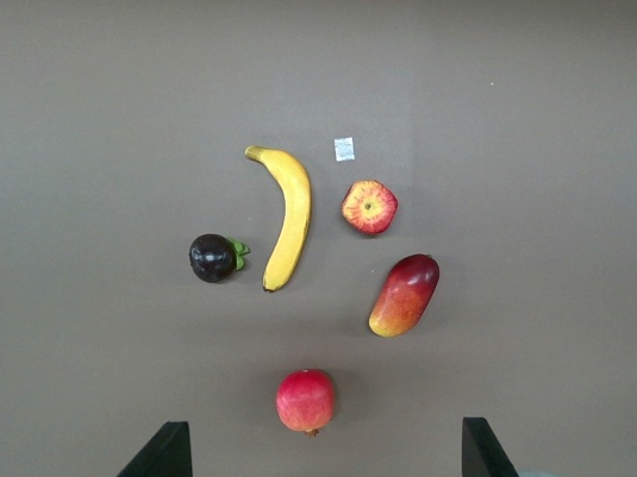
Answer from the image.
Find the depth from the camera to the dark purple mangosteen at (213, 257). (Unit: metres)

0.573 m

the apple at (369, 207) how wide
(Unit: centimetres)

6.6 cm

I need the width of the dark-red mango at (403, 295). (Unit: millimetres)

64 mm

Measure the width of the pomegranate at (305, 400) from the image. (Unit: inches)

2.9 in

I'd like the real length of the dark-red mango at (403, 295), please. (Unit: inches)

4.7 in

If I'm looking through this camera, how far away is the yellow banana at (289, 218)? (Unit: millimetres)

589 mm

